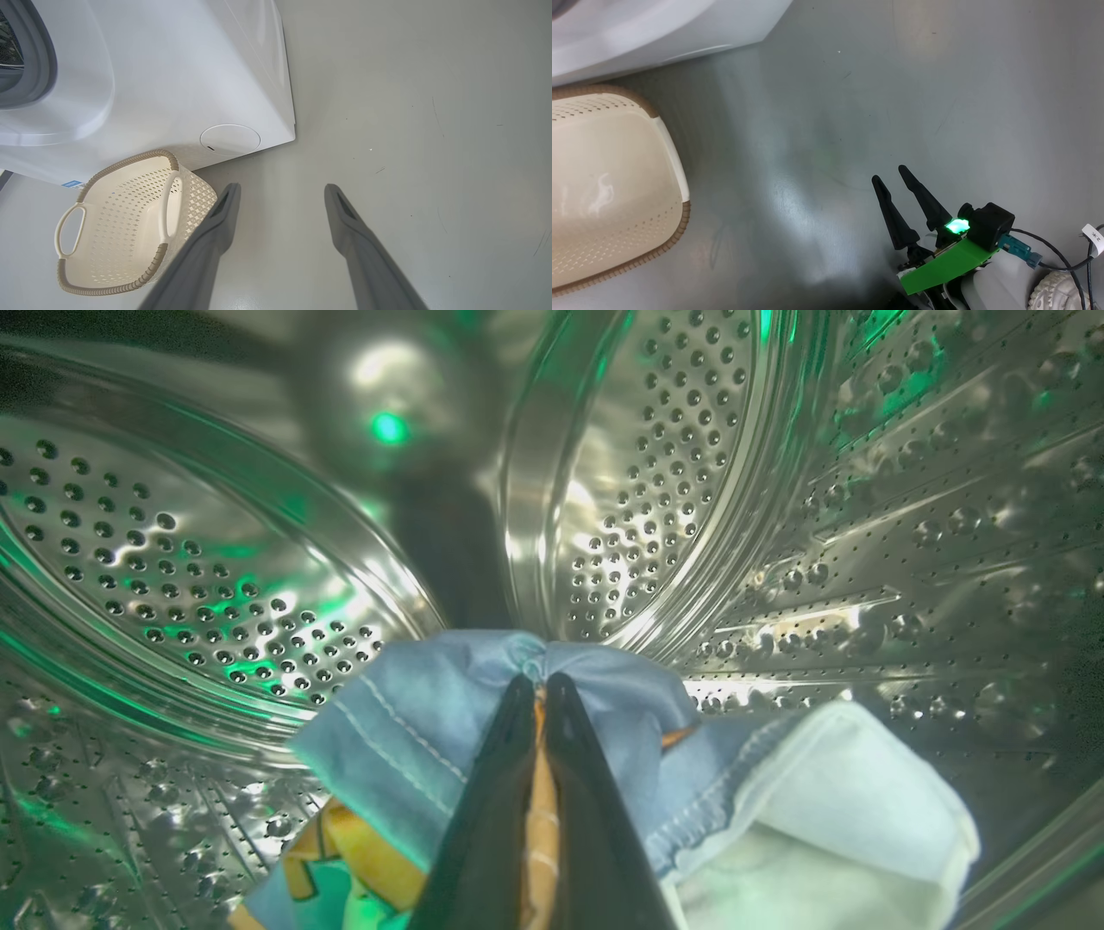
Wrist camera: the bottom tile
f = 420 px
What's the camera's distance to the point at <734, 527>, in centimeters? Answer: 28.1cm.
